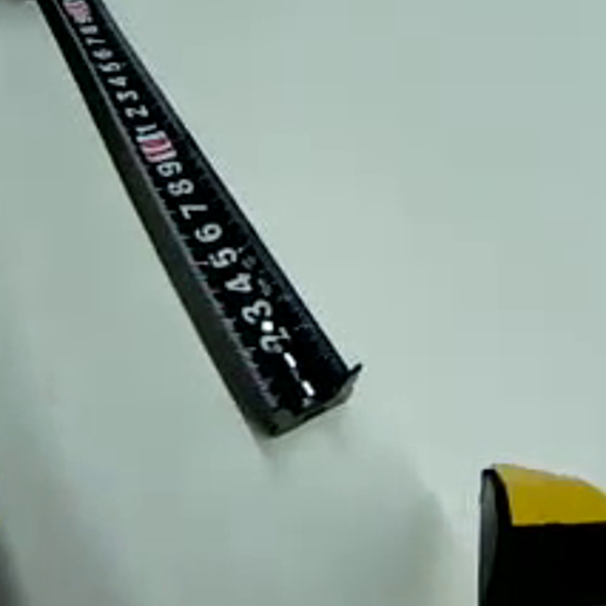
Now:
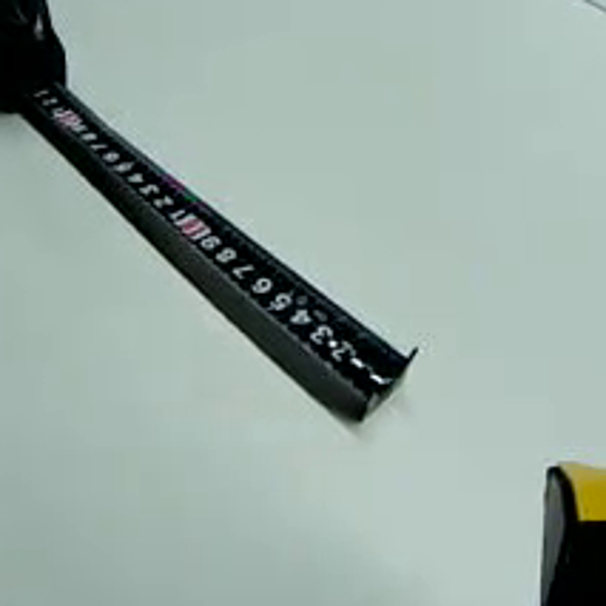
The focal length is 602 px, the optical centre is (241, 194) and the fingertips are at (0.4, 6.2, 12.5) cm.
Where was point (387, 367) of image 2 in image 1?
[324, 376]
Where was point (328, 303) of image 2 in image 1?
[278, 273]
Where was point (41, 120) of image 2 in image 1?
[49, 6]
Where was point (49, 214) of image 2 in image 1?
[23, 107]
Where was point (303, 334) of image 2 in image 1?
[232, 305]
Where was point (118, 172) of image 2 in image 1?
[101, 71]
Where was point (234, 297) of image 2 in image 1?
[170, 238]
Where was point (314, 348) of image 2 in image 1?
[239, 327]
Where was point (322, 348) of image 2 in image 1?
[251, 329]
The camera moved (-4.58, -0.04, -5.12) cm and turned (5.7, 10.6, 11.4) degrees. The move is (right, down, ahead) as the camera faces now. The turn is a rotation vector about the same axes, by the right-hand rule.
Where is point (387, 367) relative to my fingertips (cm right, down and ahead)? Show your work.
Same point in image 1: (324, 376)
Lens distortion: small
Without the rotation = (324, 376) rotated by (-5.7, -10.6, -11.4) degrees = (255, 431)
Shift in x = 255 − 387 = -132 px
Pixels from centre = 255 − 241 = 14 px
Depth = (focal length × move right − pixels from centre × move ahead) / shift = (602 × (-4.58) − 14 × (-5.12)) / (-132) = (-2757.16 − (-71.68)) / (-132) = -2685.48 / (-132) = 20.3 cm
Right of the camera ≈ 5.2 cm
Down from the camera ≈ 6.2 cm
Offset = (right, down, depth) − fingertips = (5.2, 6.2, 20.3) − (0.4, 6.2, 12.5) = (4.8, 0.0, 7.8) cm
Between the fingers? no
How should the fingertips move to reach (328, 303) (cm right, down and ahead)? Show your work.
Same point in image 1: (278, 273)
Lens distortion: small
Without the rotation = (278, 273) rotated by (-5.7, -10.6, -11.4) degrees = (188, 337)
Shift in x = 188 − 328 = -140 px
Pixels from centre = 188 − 241 = -53 px
Depth = (focal length × move right − pixels from centre × move ahead) / shift = (602 × (-4.58) − (-53) × (-5.12)) / (-140) = (-2757.16 − 271.36) / (-140) = -3028.52 / (-140) = 21.6 cm
Right of the camera = (x − centre x) × depth / focal length = (328 − 241) × 21.6 / 602 = 3.1 cm
Down from the camera = (y − centre y) × depth / focal length = (303 − 194) × 21.6 / 602 = 3.9 cm
Offset = (right, down, depth) − fingertips = (3.1, 3.9, 21.6) − (0.4, 6.2, 12.5) = (2.7, -2.3, 9.1) cm
Between the fingers? no
